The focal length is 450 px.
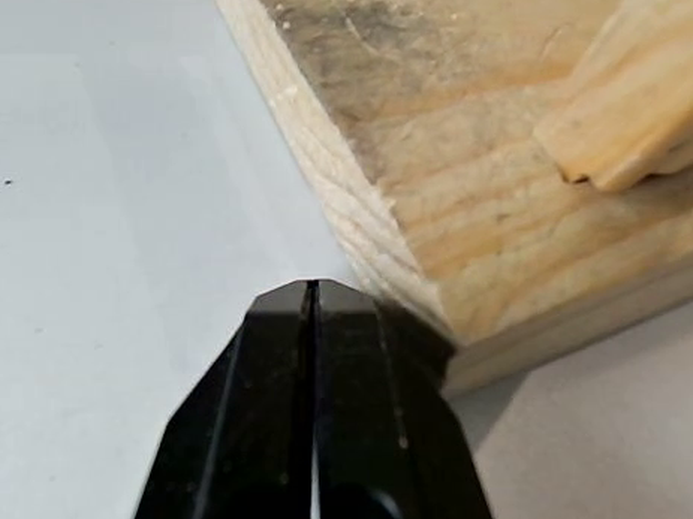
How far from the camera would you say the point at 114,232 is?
0.327 ft

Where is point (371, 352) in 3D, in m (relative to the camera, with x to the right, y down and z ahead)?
(0.004, 0.015, 0.072)

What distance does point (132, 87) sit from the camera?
0.125m

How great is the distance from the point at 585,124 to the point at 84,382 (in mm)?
106

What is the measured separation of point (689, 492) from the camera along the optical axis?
0.294ft

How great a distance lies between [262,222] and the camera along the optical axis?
0.360 ft

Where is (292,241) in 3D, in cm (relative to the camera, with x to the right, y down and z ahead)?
(-1.3, -0.4, 10.8)

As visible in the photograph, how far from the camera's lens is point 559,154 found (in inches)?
3.71

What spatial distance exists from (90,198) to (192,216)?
2.4 centimetres

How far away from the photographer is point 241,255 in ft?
0.342

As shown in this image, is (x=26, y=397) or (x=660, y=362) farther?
(x=660, y=362)

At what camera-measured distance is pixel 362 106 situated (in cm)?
9.8

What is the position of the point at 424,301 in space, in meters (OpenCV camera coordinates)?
(0.013, 0.007, 0.079)

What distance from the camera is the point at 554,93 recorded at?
0.350ft

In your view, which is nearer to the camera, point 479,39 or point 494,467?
point 494,467

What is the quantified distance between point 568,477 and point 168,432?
7.4cm

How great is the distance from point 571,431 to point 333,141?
0.250 feet

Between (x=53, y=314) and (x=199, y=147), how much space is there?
5.5 cm

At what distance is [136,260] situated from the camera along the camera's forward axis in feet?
0.320

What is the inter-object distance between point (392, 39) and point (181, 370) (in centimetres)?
9.1

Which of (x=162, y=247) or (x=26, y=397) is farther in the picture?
(x=162, y=247)
